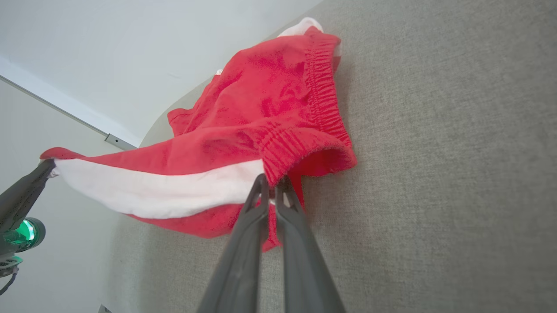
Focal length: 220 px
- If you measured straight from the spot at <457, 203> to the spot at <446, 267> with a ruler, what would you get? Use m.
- 0.025 meters.
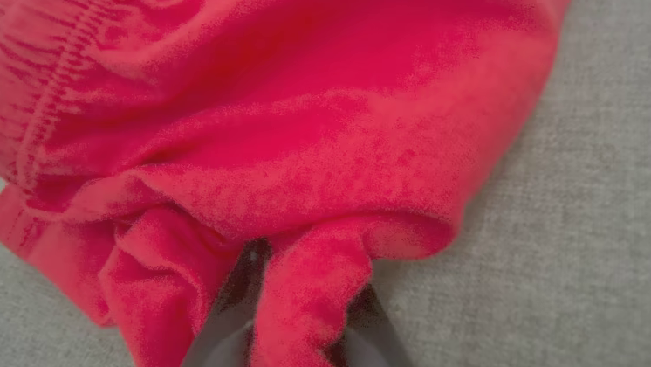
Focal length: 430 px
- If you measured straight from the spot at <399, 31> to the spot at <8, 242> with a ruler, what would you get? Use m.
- 0.129 meters.
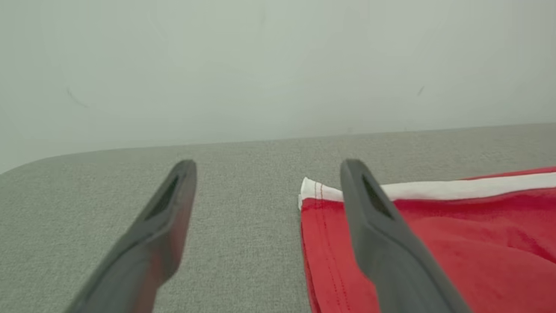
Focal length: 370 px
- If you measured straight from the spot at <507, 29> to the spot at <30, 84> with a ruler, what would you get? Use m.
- 0.764 meters.
